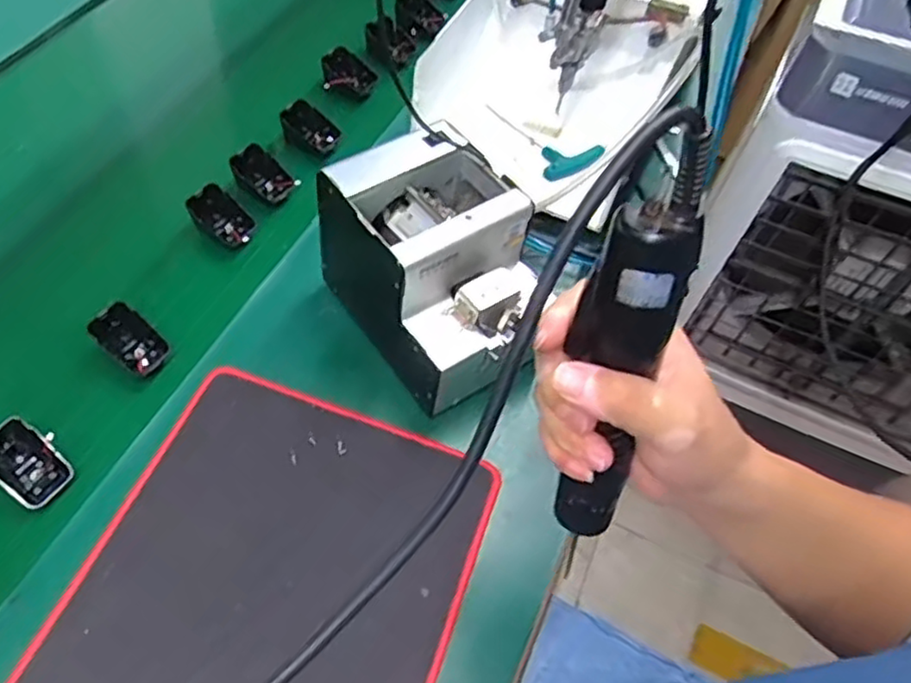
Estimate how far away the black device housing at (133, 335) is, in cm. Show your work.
Edges: (100, 312), (161, 368)
True span ~ 7.4 cm
Span in the image = sqrt((161 - 100)**2 + (368 - 312)**2) = 83 px
Focal length ~ 680 px
Depth = focal length * true span / span in the image = 680 * 7.4 / 83 = 60.6 cm
